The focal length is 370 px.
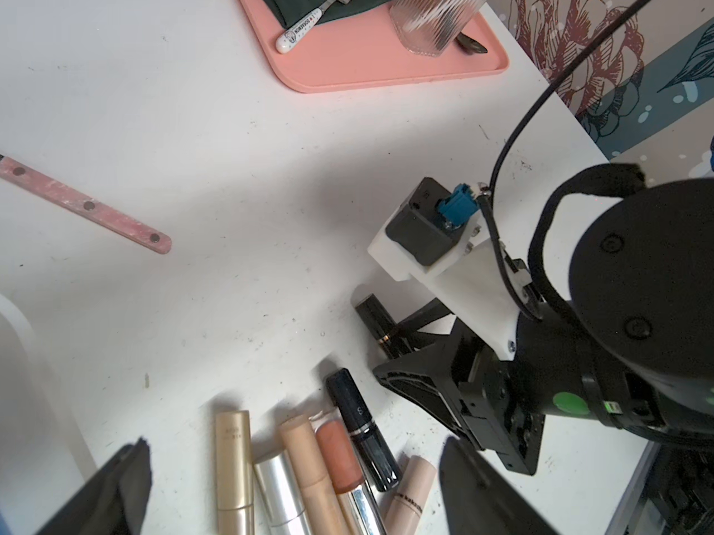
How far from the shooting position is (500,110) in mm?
526

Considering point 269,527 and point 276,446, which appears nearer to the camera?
point 269,527

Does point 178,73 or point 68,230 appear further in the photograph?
point 178,73

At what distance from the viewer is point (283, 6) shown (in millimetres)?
375

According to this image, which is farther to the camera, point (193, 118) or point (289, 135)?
point (289, 135)

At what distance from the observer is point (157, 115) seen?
10.89 inches

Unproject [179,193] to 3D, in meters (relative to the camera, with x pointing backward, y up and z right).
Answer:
(-0.265, 0.053, -0.136)

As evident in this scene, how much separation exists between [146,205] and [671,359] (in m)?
0.278

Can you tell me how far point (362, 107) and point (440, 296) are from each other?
0.840 ft

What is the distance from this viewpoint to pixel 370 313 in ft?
1.002

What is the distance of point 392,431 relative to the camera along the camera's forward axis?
29.2cm

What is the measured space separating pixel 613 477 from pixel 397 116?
378mm

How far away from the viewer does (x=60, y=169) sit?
0.227 metres

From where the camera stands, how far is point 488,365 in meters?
0.211

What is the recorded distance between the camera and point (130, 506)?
0.080 m

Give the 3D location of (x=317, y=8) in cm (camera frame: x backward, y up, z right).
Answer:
(-40.0, 27.1, -4.6)

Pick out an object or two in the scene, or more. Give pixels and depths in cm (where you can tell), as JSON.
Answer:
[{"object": "pink handle", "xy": [0, 166], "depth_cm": 20.1}, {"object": "gold band", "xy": [384, 338]}]

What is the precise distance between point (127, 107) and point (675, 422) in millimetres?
366
